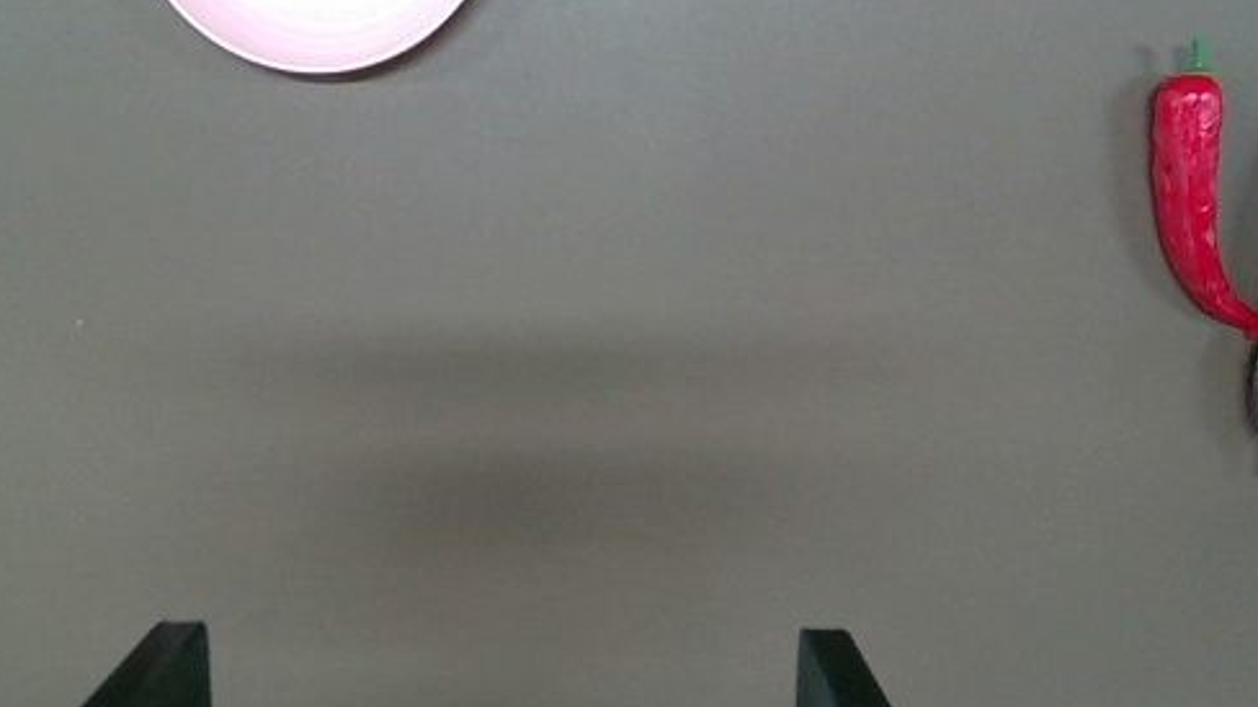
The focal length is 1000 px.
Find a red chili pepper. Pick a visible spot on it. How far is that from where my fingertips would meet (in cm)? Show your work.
Where the fingertips would meet: pixel (507, 647), depth ≈ 16.4 cm
Red chili pepper: pixel (1189, 109), depth ≈ 53.1 cm
Ahead = object depth − fingertip depth = 53.1 − 16.4 = 36.7 cm
Right of the fingertips ≈ 34.2 cm
Down from the fingertips ≈ -14.8 cm
Total distance = √(ahead² + right² + down²) = √(36.7² + 34.2² + (-14.8)²) = 52.3 cm
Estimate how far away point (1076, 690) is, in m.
0.602
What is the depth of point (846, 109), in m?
0.552
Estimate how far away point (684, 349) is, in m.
0.573
